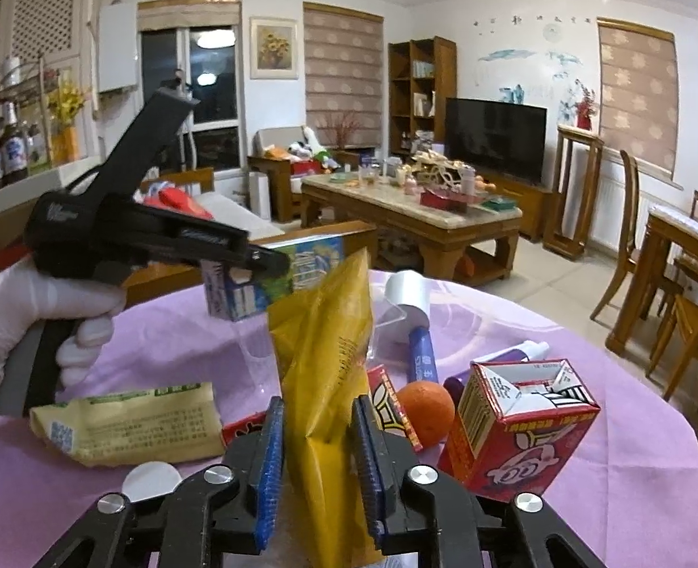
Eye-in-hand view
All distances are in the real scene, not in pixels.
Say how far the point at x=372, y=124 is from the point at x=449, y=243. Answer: approx. 3.03 m
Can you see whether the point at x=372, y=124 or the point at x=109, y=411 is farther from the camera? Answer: the point at x=372, y=124
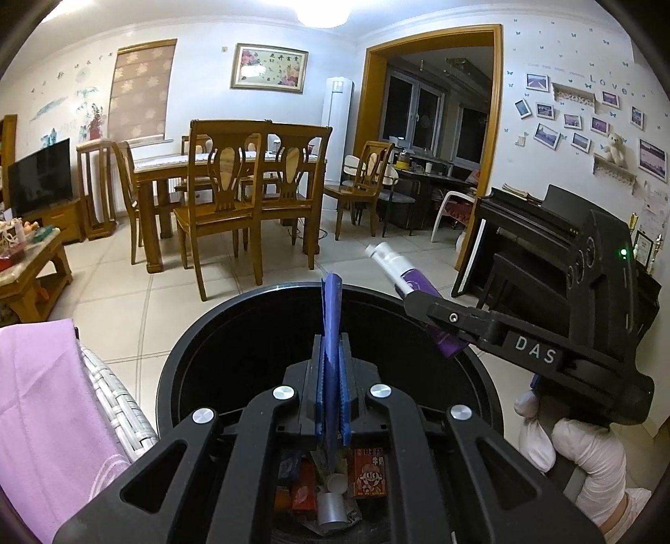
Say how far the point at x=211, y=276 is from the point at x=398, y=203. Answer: approx. 2.07 m
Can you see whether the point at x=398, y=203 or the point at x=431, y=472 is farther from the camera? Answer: the point at x=398, y=203
